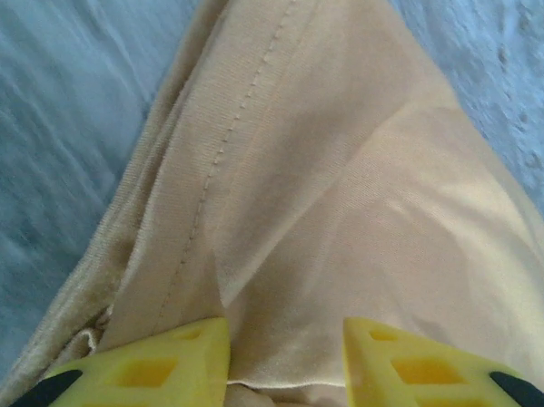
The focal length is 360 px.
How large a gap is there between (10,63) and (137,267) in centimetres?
4.4

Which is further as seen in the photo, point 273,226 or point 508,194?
point 508,194

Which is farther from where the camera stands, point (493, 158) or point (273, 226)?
point (493, 158)

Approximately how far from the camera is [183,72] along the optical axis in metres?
0.077

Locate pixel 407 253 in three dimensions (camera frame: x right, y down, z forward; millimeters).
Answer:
(48, 18, 124)

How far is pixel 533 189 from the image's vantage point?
0.573ft

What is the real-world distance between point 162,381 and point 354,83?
8.7 cm

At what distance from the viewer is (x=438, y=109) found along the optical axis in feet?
0.387

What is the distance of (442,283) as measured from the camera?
0.138 meters

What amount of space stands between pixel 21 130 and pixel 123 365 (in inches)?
1.88

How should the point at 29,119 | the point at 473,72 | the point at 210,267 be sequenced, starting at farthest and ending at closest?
the point at 473,72, the point at 210,267, the point at 29,119

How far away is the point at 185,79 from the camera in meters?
0.077

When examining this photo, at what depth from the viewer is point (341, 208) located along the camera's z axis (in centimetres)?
10.7

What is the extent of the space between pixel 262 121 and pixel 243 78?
0.036 feet

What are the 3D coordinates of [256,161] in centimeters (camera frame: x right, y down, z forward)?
(-0.4, -1.0, 8.9)

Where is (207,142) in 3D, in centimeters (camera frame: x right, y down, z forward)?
(-1.5, -1.4, 8.1)

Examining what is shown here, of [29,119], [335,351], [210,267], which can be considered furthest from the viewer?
[335,351]

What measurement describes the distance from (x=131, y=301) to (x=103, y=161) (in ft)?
0.098

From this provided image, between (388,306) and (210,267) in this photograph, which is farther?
(388,306)

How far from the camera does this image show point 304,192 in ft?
0.320

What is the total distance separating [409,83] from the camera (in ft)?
0.356

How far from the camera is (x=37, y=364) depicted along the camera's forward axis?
0.073m

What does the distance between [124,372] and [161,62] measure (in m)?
0.063
